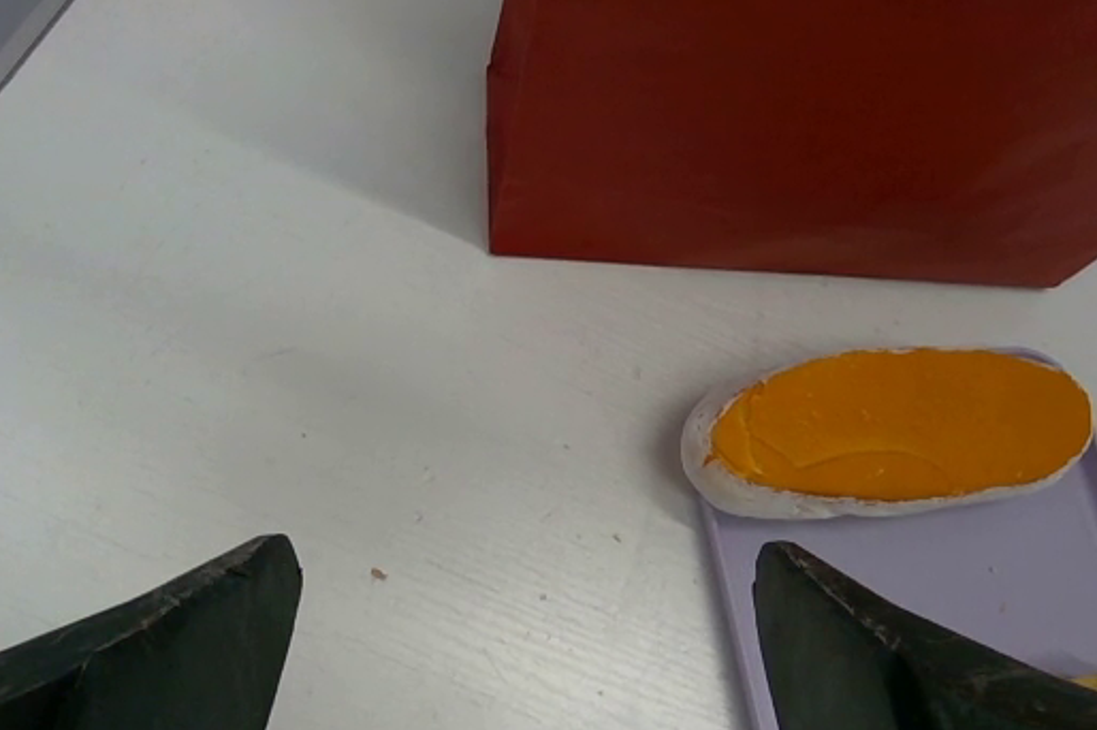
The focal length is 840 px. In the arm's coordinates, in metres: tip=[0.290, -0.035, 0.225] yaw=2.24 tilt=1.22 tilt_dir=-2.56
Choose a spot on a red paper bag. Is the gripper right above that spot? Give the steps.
Red paper bag: at (850, 109)
Spot straight below the gripper: (424, 664)
Error right in the image ~ 0.137 m
Error up in the image ~ 0.195 m
Image right, in the arm's axes = (cos(yaw), sin(yaw)) = (cos(2.24), sin(2.24)) = (-0.620, 0.784)
Image up, in the arm's axes = (-sin(yaw), cos(yaw)) = (-0.784, -0.620)
Move = error right * image right + error up * image up = 0.137 * (-0.620, 0.784) + 0.195 * (-0.784, -0.620) = (-0.238, -0.013) m
Target = tip + move = (0.290, -0.035) + (-0.238, -0.013) = (0.052, -0.048) m
Distance to move = sqrt((-0.238)**2 + (-0.013)**2) = 0.238 m
Lined up (within 0.02 m)? 0.238 >= 0.02, so no
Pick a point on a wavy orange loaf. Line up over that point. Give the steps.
Wavy orange loaf: at (859, 430)
Spot straight below the gripper: (424, 664)
Error right in the image ~ 0.175 m
Error up in the image ~ 0.097 m
Image right, in the arm's axes = (cos(yaw), sin(yaw)) = (cos(2.24), sin(2.24)) = (-0.620, 0.784)
Image up, in the arm's axes = (-sin(yaw), cos(yaw)) = (-0.784, -0.620)
Move = error right * image right + error up * image up = 0.175 * (-0.620, 0.784) + 0.097 * (-0.784, -0.620) = (-0.185, 0.077) m
Target = tip + move = (0.290, -0.035) + (-0.185, 0.077) = (0.105, 0.042) m
Distance to move = sqrt((-0.185)**2 + 0.077**2) = 0.200 m
Lined up already (within 0.02 m)? 0.200 >= 0.02, so no
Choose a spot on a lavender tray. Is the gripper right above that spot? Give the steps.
Lavender tray: at (1034, 575)
Spot straight below the gripper: (424, 664)
Error right in the image ~ 0.295 m
Error up in the image ~ 0.049 m
Image right, in the arm's axes = (cos(yaw), sin(yaw)) = (cos(2.24), sin(2.24)) = (-0.620, 0.784)
Image up, in the arm's axes = (-sin(yaw), cos(yaw)) = (-0.784, -0.620)
Move = error right * image right + error up * image up = 0.295 * (-0.620, 0.784) + 0.049 * (-0.784, -0.620) = (-0.221, 0.201) m
Target = tip + move = (0.290, -0.035) + (-0.221, 0.201) = (0.069, 0.166) m
Distance to move = sqrt((-0.221)**2 + 0.201**2) = 0.299 m
Lined up (within 0.02 m)? 0.299 >= 0.02, so no
